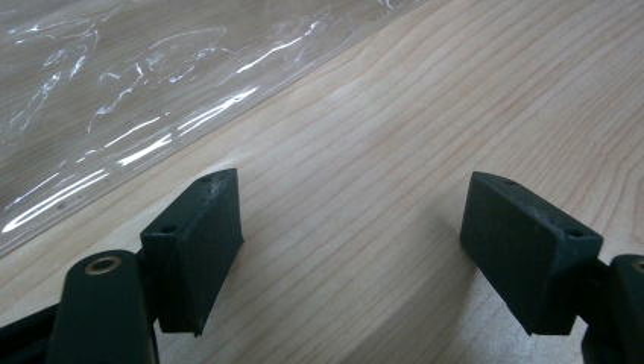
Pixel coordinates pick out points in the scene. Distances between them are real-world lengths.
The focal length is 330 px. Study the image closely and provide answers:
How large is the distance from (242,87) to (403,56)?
7.1cm

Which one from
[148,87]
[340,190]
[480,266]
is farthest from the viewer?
[148,87]

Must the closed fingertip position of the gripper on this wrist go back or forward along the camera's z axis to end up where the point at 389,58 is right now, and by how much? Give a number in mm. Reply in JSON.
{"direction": "forward", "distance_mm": 30}

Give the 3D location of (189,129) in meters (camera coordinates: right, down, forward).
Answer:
(-0.051, -0.020, 0.126)

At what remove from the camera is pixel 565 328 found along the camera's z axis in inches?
2.67

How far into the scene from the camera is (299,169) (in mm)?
118

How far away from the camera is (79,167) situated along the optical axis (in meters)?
0.118

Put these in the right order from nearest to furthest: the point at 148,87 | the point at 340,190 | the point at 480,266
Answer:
1. the point at 480,266
2. the point at 340,190
3. the point at 148,87

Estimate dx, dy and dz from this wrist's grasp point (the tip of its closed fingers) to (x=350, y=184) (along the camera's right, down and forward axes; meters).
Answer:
(0.000, -0.007, 0.002)

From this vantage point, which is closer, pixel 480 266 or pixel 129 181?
pixel 480 266

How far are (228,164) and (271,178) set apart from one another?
1.7 cm

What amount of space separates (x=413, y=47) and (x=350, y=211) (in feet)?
0.277

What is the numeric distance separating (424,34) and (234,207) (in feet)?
0.396

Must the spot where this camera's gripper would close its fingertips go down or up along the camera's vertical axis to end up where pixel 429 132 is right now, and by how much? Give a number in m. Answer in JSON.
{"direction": "up", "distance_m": 0.026}

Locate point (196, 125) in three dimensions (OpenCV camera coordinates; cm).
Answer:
(-4.8, -2.2, 12.7)

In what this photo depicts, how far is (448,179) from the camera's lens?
117 mm

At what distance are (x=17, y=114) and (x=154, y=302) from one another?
4.76 inches

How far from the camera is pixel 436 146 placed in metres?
0.123

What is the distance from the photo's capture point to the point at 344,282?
100 mm

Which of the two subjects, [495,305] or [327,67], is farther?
[327,67]

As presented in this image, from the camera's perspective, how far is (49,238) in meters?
0.106

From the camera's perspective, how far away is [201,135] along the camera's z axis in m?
0.124

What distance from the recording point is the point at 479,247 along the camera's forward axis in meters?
0.086

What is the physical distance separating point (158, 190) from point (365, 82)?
0.090m

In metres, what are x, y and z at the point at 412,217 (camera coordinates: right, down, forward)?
(0.030, 0.012, 0.110)

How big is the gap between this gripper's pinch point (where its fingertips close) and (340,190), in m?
0.006

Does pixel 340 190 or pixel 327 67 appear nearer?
pixel 340 190
